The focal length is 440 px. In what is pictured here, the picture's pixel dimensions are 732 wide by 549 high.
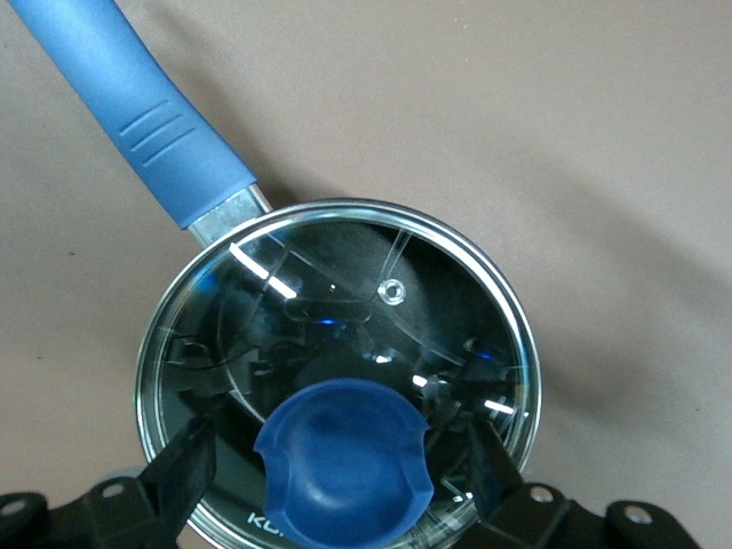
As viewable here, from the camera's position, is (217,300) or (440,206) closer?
(217,300)

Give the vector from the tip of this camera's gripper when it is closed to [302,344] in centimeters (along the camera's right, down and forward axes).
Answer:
(-1.9, -3.3, 3.1)

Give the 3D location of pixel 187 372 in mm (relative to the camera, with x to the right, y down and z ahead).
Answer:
(-79, 40, 191)

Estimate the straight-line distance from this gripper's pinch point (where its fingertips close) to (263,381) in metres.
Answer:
0.05

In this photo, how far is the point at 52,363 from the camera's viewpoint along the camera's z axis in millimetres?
263

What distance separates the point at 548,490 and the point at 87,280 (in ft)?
0.86

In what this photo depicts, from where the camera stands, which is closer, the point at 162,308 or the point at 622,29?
the point at 162,308

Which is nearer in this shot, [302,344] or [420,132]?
[302,344]

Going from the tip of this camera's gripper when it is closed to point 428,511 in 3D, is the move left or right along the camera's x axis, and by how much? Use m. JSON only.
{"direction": "right", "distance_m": 0.038}

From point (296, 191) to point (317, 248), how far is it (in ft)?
0.26

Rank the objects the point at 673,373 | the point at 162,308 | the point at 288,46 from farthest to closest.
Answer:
1. the point at 673,373
2. the point at 288,46
3. the point at 162,308

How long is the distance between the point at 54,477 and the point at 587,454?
0.34 metres

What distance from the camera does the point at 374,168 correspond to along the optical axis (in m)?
0.26

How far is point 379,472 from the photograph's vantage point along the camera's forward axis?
14.7 centimetres

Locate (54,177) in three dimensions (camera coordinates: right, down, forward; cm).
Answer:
(-17.6, -5.7, 24.6)

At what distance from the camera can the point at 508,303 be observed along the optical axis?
0.18 meters

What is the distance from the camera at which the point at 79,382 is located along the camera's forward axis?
26.6cm

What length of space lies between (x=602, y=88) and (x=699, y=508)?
0.964 feet

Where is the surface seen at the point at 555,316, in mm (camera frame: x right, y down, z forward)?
(117, 23, 278)

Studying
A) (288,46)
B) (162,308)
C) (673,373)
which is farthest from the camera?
(673,373)

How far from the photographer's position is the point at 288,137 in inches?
9.79

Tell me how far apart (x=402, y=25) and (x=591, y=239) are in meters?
0.17

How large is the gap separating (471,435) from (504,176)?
0.553ft

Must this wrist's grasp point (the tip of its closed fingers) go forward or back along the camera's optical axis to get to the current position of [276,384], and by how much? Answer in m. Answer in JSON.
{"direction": "forward", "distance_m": 0.034}

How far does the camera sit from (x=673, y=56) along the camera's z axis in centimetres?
25.5

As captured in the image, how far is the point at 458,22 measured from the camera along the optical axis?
245mm

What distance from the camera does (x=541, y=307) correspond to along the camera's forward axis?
0.28 m
